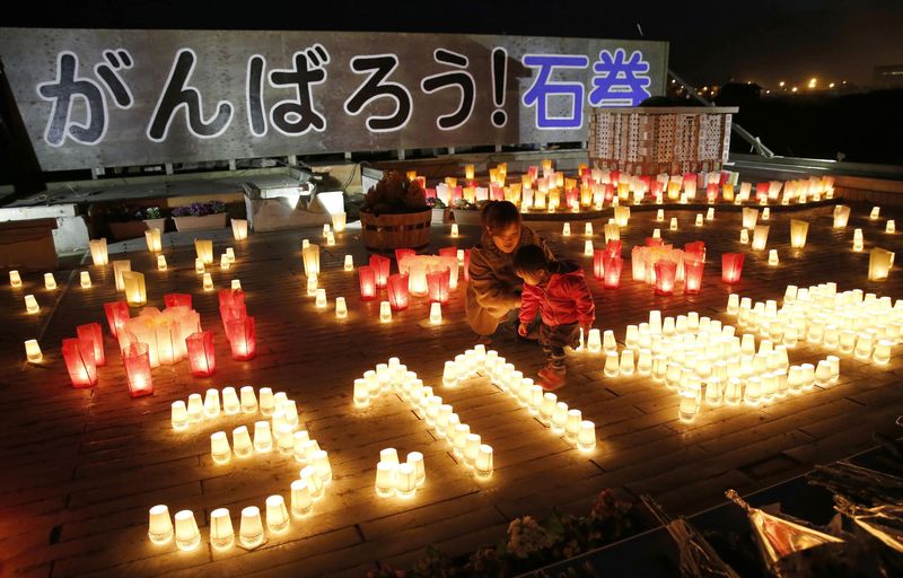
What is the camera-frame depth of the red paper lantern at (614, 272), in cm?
564.1
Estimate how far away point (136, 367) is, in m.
3.779
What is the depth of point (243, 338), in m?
4.285
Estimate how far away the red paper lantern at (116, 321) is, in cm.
458.6
